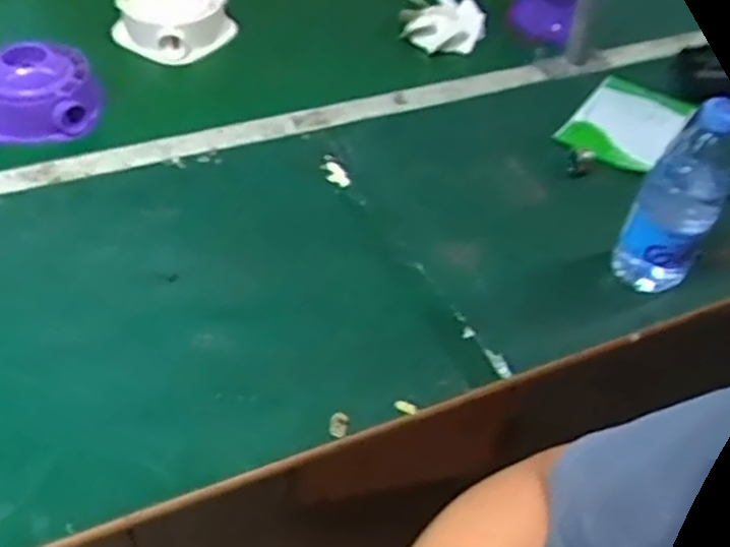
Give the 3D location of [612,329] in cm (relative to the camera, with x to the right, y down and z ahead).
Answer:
(24.2, 5.5, 76.4)

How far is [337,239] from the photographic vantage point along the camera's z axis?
0.823 m

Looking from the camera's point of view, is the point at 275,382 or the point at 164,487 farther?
the point at 275,382

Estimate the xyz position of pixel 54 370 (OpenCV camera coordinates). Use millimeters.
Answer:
(-263, 82, 664)

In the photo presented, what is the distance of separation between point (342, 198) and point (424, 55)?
1.330ft

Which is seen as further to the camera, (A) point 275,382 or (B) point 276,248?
(B) point 276,248

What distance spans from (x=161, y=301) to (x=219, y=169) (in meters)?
0.204

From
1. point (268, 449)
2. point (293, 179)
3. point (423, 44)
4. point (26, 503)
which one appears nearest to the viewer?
point (26, 503)

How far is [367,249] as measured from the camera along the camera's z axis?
0.823 meters

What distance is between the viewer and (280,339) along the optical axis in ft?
2.372

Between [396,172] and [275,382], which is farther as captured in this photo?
[396,172]

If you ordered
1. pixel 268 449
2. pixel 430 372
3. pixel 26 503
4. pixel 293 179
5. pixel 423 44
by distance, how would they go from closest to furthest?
pixel 26 503
pixel 268 449
pixel 430 372
pixel 293 179
pixel 423 44

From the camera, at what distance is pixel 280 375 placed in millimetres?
697

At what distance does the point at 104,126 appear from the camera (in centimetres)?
134.0

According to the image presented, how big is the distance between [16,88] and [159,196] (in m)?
0.230

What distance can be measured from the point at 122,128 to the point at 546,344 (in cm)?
93.9

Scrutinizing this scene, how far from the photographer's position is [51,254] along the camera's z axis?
0.764 metres

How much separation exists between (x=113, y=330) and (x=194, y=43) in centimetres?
49.5

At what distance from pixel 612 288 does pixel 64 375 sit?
534 millimetres

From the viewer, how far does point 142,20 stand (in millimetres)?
1026

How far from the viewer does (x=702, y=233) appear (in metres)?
0.738

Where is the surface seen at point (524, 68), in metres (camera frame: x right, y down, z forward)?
(0.221, -0.285, 1.088)

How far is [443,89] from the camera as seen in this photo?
3.434 feet
